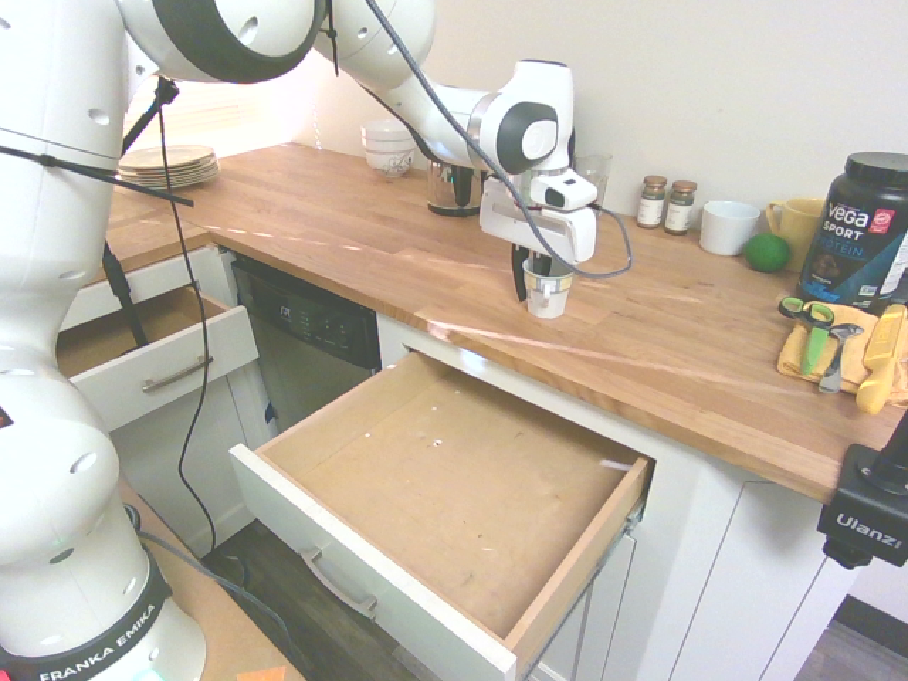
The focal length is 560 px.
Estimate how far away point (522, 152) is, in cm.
66.1
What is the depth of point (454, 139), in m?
0.69
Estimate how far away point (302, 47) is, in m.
0.36
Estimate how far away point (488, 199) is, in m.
0.85
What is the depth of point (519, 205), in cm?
79.4
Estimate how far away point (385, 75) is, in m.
0.51
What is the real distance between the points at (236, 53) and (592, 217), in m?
0.53
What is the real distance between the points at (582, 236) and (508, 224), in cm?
13.5
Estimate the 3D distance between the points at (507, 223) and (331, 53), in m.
0.41
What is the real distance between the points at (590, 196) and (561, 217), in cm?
4.7
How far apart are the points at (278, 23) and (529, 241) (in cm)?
53.6
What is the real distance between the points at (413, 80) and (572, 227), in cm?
27.5
